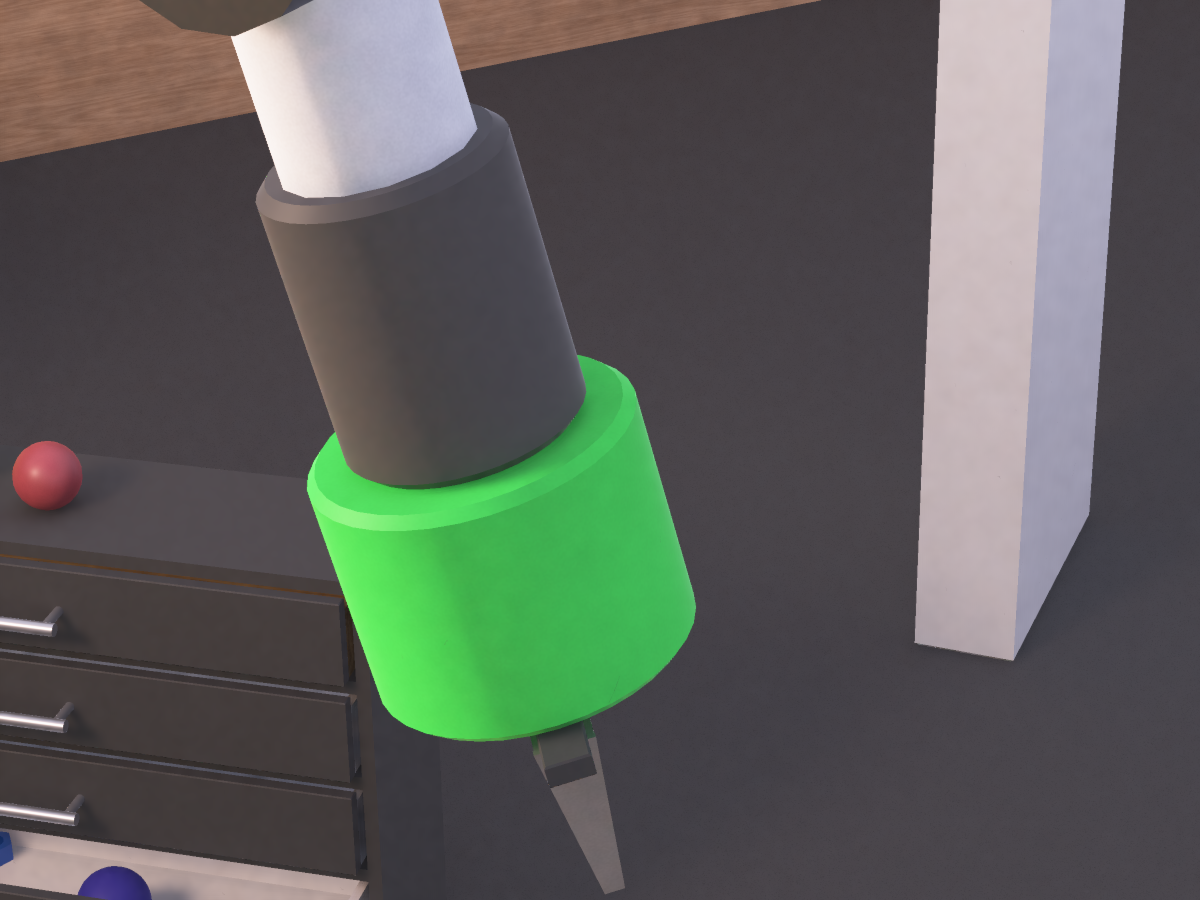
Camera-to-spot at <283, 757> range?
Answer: 2.29 meters.
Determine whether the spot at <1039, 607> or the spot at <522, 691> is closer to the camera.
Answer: The spot at <522, 691>.
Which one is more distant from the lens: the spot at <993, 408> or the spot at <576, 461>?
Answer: The spot at <993, 408>.
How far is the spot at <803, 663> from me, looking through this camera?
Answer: 3.00 meters.
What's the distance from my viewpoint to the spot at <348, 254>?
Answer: 0.62 meters.
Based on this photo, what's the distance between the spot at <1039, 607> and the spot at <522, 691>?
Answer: 2.48 meters.
